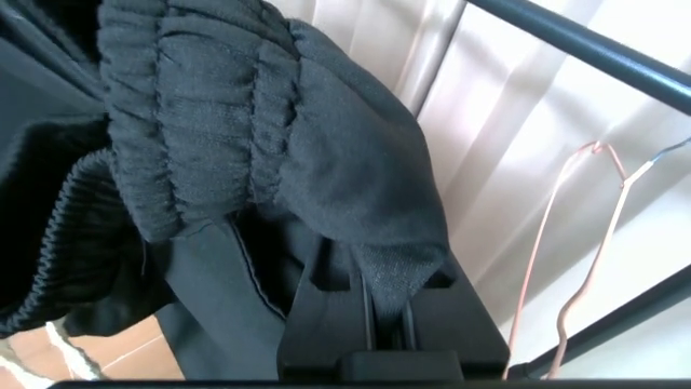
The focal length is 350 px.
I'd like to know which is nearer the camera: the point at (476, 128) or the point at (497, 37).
The point at (497, 37)
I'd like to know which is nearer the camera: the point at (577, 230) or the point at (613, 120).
The point at (613, 120)
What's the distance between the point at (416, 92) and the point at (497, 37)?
~0.184 m
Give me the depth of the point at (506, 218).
~0.695 m
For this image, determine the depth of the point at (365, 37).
~0.748 m
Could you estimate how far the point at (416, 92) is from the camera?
~0.702 m
